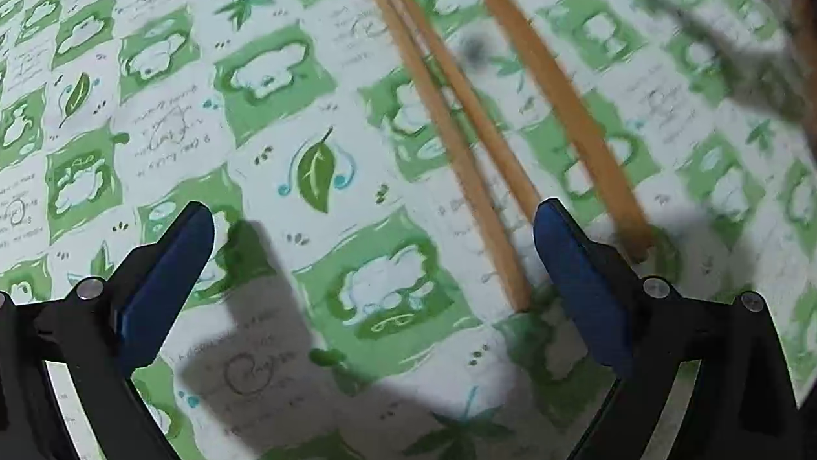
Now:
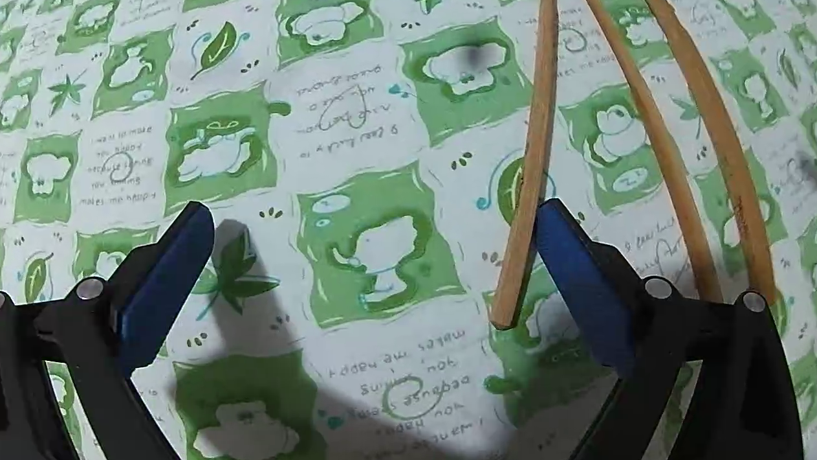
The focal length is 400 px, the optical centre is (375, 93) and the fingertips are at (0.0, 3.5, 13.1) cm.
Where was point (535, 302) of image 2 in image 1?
[345, 275]
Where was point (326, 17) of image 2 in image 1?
[156, 52]
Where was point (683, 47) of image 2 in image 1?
[500, 5]
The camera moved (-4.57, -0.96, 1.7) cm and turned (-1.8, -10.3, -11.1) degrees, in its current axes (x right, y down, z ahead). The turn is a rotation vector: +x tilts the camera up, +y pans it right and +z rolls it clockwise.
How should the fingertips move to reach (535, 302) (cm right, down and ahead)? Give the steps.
In image 1: (345, 275)
Lens distortion: too large to triangulate
Depth by eye ≈ 9.8 cm
Right of the camera ≈ 4.7 cm
Down from the camera ≈ 6.1 cm
Offset = (right, down, depth) - fingertips = (4.7, 6.1, 9.8) - (0.0, 3.5, 13.1) = (4.7, 2.6, -3.3) cm
Is that point where the fingertips would close? maybe
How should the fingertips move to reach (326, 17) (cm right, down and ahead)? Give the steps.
In image 1: (156, 52)
Lens distortion: too large to triangulate
Depth by eye ≈ 16.5 cm
Right of the camera = (x - centre x) × depth / focal length = (326 - 375) × 16.5 / 400 = -2.0 cm
Down from the camera = (y - centre y) × depth / focal length = (17 - 93) × 16.5 / 400 = -3.1 cm
Offset = (right, down, depth) - fingertips = (-2.0, -3.1, 16.5) - (0.0, 3.5, 13.1) = (-2.0, -6.6, 3.4) cm
Is that point where the fingertips would close? no
